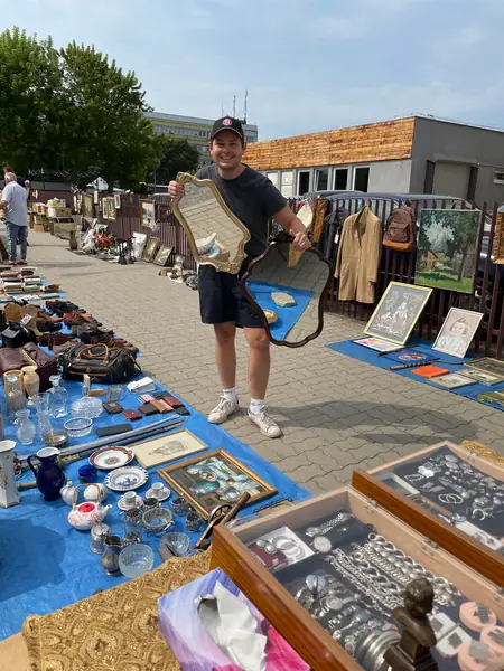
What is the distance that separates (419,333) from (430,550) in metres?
5.61

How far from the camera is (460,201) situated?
6824 millimetres

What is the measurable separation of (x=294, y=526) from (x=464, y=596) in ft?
1.89

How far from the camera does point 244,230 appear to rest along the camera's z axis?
3.48 m

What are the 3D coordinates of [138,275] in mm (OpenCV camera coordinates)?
(-2583, -1362, 11172)

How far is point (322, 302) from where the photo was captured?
3.73 metres

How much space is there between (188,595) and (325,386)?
359 cm

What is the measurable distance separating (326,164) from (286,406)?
58.6ft

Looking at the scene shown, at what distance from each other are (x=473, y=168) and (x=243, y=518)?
20.5m

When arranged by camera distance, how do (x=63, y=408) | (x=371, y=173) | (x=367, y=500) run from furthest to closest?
(x=371, y=173)
(x=63, y=408)
(x=367, y=500)

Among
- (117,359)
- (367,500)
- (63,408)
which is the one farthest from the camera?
(117,359)

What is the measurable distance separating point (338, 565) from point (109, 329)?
572 centimetres

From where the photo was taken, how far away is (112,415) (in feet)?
13.7

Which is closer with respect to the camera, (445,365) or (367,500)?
(367,500)

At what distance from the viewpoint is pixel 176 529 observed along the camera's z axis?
9.17ft

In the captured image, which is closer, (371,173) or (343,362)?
(343,362)

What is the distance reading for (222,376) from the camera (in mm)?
4148

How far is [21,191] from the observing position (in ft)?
35.0

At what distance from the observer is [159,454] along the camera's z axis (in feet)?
11.6

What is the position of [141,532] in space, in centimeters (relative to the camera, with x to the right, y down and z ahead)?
(-61, 110, 274)

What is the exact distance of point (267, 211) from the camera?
354cm

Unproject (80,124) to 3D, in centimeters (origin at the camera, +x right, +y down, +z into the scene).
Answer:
(-1039, -1276, 2972)

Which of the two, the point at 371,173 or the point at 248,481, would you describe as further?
the point at 371,173
